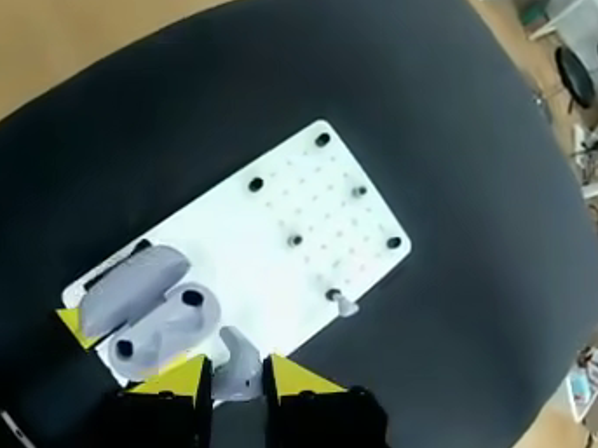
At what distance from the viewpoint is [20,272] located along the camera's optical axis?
0.262m

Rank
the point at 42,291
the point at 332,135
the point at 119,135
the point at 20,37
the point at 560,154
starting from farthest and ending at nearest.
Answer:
the point at 20,37 > the point at 560,154 > the point at 332,135 > the point at 119,135 > the point at 42,291

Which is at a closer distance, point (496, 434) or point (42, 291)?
point (42, 291)

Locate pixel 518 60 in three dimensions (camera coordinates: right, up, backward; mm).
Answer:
(1246, 888, -1634)

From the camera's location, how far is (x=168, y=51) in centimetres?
33.2

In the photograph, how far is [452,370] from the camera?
0.369 meters

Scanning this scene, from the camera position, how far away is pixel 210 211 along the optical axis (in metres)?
0.314

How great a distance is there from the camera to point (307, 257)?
33.2 cm

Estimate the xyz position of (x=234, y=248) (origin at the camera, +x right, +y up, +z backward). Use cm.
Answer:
(-5.5, -2.1, -31.5)

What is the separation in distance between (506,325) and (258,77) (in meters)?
0.410

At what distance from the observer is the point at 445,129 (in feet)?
1.346

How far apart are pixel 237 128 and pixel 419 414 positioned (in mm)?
354

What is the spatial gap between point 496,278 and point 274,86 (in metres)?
0.337

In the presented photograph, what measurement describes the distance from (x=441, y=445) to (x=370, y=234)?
26.9 centimetres

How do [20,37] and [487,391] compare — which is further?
[20,37]

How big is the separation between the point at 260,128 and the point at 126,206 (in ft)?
0.478

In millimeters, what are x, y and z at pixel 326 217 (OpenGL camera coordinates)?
(26, 6, -343)

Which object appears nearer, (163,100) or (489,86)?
(163,100)

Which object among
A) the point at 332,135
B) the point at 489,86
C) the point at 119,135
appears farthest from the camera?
the point at 489,86

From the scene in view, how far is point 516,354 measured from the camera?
1.319 feet

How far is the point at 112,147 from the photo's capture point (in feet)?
0.996

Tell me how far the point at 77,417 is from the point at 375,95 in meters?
0.447

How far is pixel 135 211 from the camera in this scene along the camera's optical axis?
30.2cm
